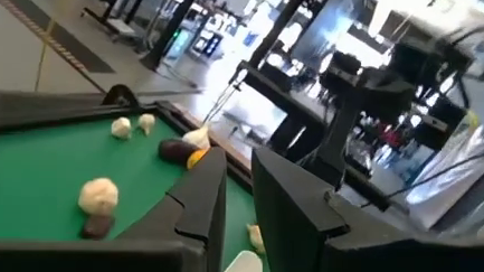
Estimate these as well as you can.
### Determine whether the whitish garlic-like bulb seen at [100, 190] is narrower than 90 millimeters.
yep

